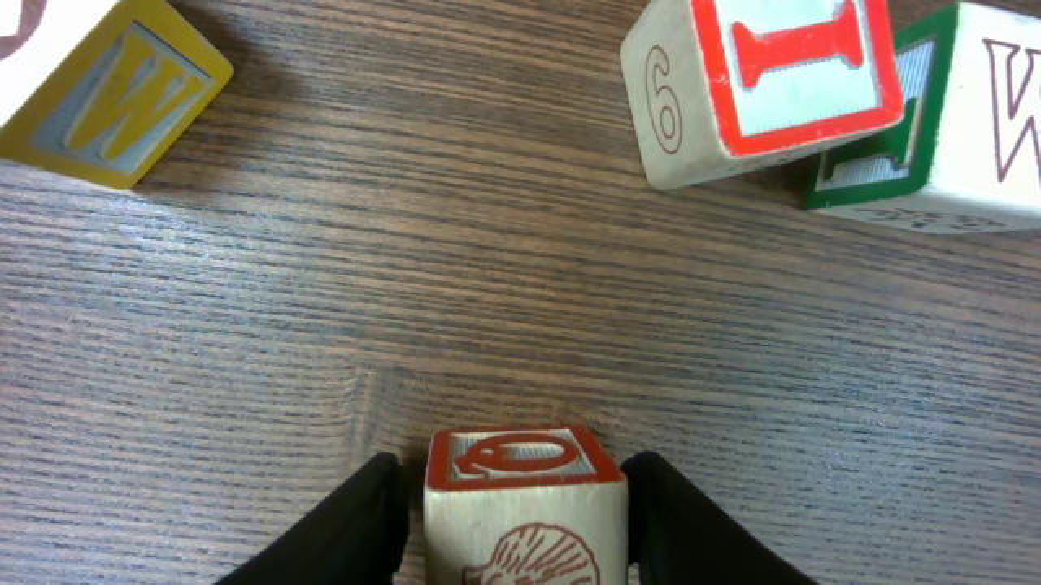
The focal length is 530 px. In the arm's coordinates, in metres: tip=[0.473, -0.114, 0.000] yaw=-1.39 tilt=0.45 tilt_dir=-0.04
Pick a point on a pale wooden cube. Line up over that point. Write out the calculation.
Pale wooden cube: at (524, 519)
Where the gripper would land: (518, 480)
Error right in the image ≈ -0.001 m
Error up in the image ≈ 0.001 m
Image right, in the arm's axes = (cos(yaw), sin(yaw)) = (cos(-1.39), sin(-1.39)) = (0.180, -0.984)
Image up, in the arm's axes = (-sin(yaw), cos(yaw)) = (0.984, 0.180)
Move = error right · image right + error up · image up = -0.001 · (0.180, -0.984) + 0.001 · (0.984, 0.180) = (0.001, 0.001) m
New position = tip + move = (0.473, -0.114) + (0.001, 0.001) = (0.474, -0.113) m
Distance to move = √(0.001² + 0.001²) = 0.001 m
Lined up to begin with (within 0.02 m)? 0.001 < 0.02, so yes
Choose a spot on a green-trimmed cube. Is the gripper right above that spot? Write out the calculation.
Green-trimmed cube: at (960, 138)
Where the gripper would land: (518, 480)
Error right in the image ≈ 0.065 m
Error up in the image ≈ 0.057 m
Image right, in the arm's axes = (cos(yaw), sin(yaw)) = (cos(-1.39), sin(-1.39)) = (0.180, -0.984)
Image up, in the arm's axes = (-sin(yaw), cos(yaw)) = (0.984, 0.180)
Move = error right · image right + error up · image up = 0.065 · (0.180, -0.984) + 0.057 · (0.984, 0.180) = (0.068, -0.054) m
New position = tip + move = (0.473, -0.114) + (0.068, -0.054) = (0.541, -0.168) m
Distance to move = √(0.068² + (-0.054)²) = 0.087 m
Lined up (within 0.02 m)? 0.087 ≥ 0.02, so no
